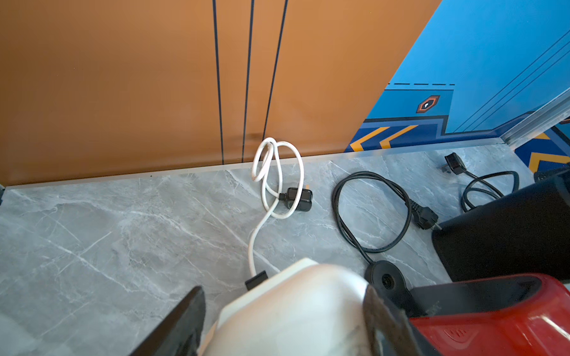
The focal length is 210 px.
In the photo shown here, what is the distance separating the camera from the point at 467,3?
0.278m

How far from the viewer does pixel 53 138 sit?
28.0 centimetres

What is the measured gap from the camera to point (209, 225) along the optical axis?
33.5 cm

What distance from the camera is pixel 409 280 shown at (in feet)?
1.163

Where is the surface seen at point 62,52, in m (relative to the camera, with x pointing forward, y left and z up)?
(0.206, 0.216, 0.114)

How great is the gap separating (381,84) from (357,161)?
15.8 centimetres

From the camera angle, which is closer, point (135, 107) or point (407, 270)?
point (135, 107)

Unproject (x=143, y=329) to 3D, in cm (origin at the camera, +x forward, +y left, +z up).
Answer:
(25.8, 17.0, -17.1)

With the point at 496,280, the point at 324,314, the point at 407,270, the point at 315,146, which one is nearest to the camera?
the point at 324,314

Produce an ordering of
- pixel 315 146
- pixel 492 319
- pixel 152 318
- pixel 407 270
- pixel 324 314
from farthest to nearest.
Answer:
pixel 315 146 > pixel 407 270 > pixel 152 318 > pixel 492 319 > pixel 324 314

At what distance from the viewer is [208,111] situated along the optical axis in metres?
0.311

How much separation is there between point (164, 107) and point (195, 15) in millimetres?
123

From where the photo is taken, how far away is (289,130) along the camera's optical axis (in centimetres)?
39.2

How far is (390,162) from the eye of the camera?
19.15 inches

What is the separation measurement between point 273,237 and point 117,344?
21.9cm

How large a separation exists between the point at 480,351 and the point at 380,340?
199 mm

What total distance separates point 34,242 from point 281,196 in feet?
1.088

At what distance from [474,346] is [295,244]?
221mm

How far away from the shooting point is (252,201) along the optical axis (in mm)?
370

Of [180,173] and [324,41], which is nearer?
[324,41]

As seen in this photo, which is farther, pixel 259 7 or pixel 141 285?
pixel 141 285

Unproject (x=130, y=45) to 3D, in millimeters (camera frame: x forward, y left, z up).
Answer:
(216, 157, 126)

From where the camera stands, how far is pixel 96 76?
0.232 meters
